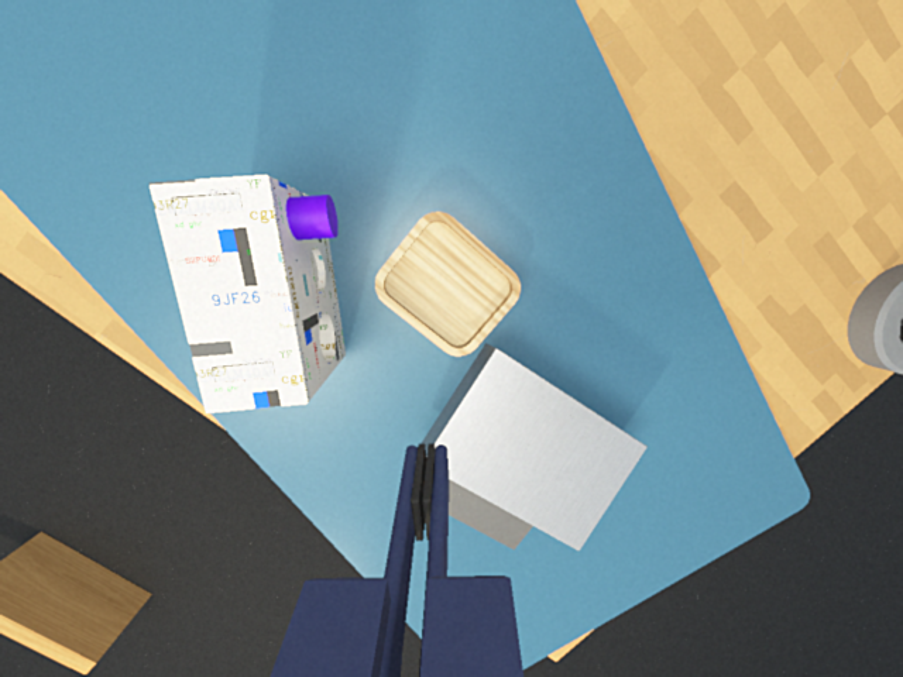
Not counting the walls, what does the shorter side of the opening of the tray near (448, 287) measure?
Around 6.4 centimetres.
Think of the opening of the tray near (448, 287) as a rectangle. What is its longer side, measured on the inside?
Around 7.7 centimetres.
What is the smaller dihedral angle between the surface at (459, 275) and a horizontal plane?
Around 0°.
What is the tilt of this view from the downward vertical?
Around 14°.
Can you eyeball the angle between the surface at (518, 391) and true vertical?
Around 82°.
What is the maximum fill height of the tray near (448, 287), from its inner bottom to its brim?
Around 1.0 centimetres.
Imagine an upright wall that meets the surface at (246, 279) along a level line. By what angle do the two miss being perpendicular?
Around 0°.
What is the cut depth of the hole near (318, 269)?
Around 0.5 centimetres.
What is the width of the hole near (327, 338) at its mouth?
Around 3.4 centimetres.
